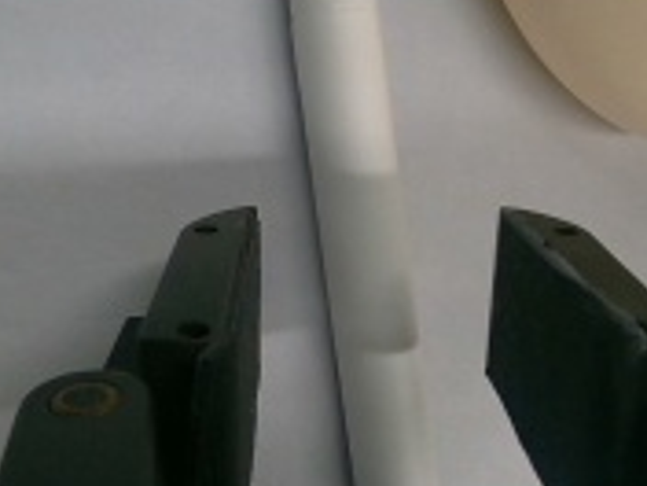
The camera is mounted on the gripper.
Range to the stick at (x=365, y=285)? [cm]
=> Roughly 11.3 centimetres.
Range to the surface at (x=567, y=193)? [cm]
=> Roughly 14.8 centimetres.
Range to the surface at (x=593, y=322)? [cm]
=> Roughly 8.0 centimetres.
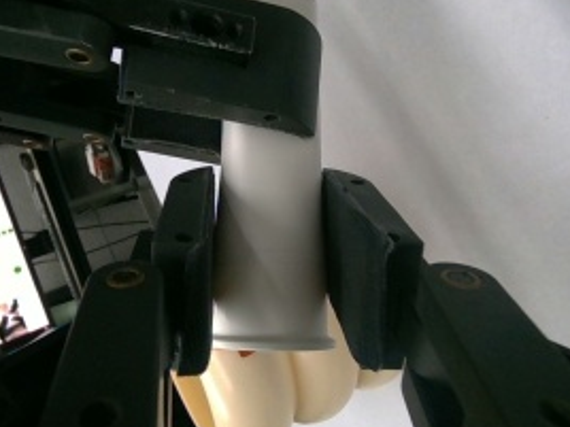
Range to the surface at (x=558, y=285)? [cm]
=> Roughly 14.9 centimetres.
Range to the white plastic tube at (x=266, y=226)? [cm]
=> Roughly 9.3 centimetres.
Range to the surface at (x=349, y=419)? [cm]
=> Roughly 31.2 centimetres.
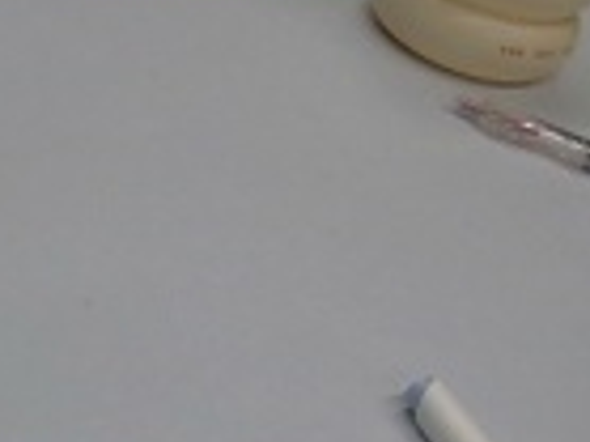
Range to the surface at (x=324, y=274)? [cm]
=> Roughly 30.2 centimetres.
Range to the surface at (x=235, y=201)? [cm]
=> Roughly 31.9 centimetres.
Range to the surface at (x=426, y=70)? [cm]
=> Roughly 45.0 centimetres.
